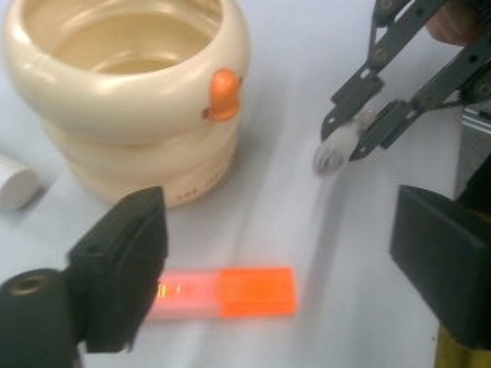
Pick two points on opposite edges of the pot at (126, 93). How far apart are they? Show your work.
True size ~ 8.2 cm
Edges: (28, 104), (240, 104)
Apparent size = 240 - 28 = 212 px
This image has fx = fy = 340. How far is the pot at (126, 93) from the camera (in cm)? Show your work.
Distance from the camera = focal length * true size / apparent size = 340 * 8.2 / 212 = 13.2 cm
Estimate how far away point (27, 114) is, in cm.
22.2
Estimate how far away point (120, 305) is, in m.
0.067
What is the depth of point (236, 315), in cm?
17.0
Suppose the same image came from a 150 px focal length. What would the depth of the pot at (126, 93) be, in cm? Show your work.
Distance from the camera = focal length * true size / apparent size = 150 * 8.2 / 212 = 5.8 cm
